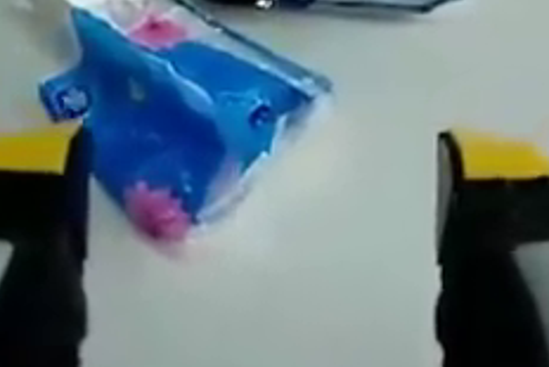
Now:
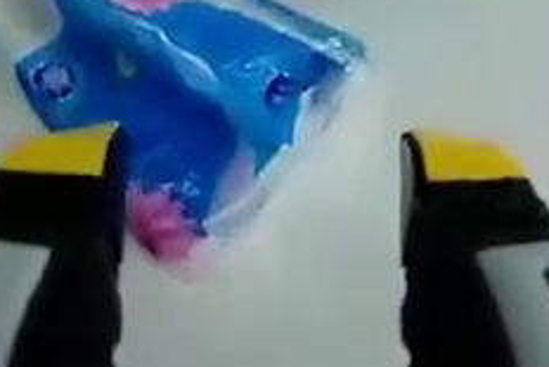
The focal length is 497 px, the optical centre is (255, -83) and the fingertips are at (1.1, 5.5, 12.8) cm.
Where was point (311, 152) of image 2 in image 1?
[283, 164]
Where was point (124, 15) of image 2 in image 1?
[136, 50]
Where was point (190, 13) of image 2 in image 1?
[190, 51]
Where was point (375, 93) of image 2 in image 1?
[339, 122]
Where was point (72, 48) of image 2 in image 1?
[90, 75]
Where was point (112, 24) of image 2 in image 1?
[127, 57]
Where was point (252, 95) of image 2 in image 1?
[239, 119]
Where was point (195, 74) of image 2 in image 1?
[195, 99]
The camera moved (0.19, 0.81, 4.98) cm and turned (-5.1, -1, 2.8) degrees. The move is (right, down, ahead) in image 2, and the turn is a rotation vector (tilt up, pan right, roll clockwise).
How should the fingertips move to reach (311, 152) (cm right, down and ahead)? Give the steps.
In image 1: (283, 164)
Lens distortion: too large to triangulate
Depth ~ 16.6 cm
Right of the camera ~ 2.1 cm
Down from the camera ~ 8.5 cm
Offset = (right, down, depth) - fingertips = (2.1, 8.5, 16.6) - (1.1, 5.5, 12.8) = (1.0, 3.0, 3.8) cm
Between the fingers? no
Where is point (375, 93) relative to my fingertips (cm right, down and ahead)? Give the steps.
In image 1: (339, 122)
Lens distortion: too large to triangulate
Depth ~ 17.8 cm
Right of the camera ~ 4.6 cm
Down from the camera ~ 6.7 cm
Offset = (right, down, depth) - fingertips = (4.6, 6.7, 17.8) - (1.1, 5.5, 12.8) = (3.5, 1.2, 5.0) cm
Between the fingers? no
